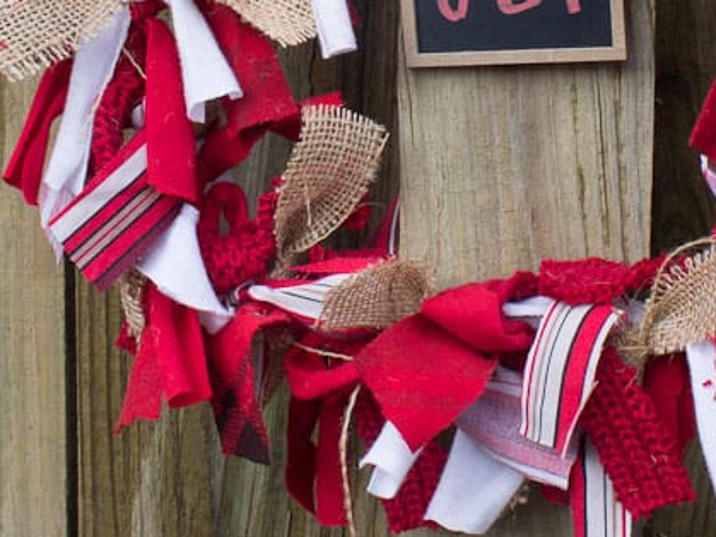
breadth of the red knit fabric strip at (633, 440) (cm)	3.7
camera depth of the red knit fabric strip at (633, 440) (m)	1.090
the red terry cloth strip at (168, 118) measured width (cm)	2.3
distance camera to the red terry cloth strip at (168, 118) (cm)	111.9
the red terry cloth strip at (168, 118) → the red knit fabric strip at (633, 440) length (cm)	29.9
